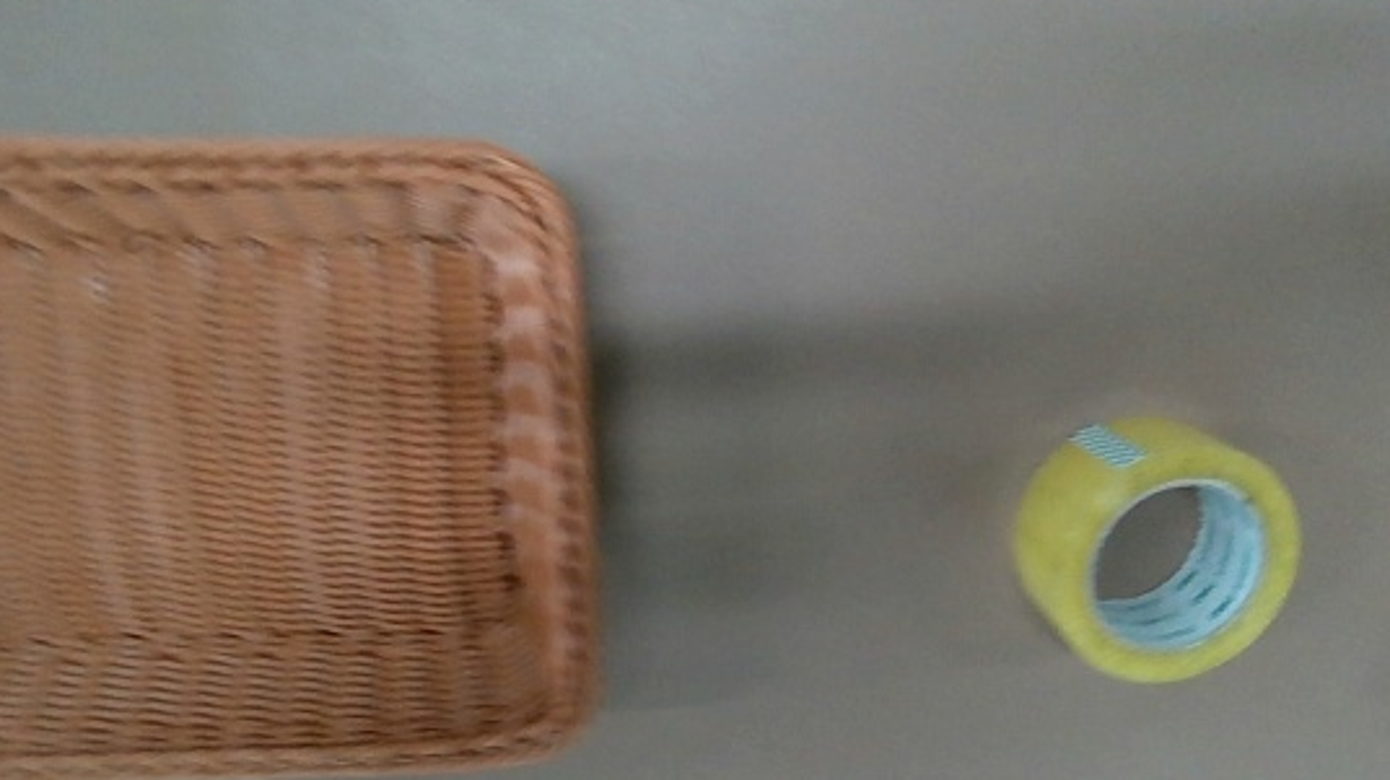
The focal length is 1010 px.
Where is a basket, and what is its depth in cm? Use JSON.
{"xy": [195, 459], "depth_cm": 42.1}
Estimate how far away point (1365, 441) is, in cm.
47.2
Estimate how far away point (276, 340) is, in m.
0.408
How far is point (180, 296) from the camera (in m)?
0.400
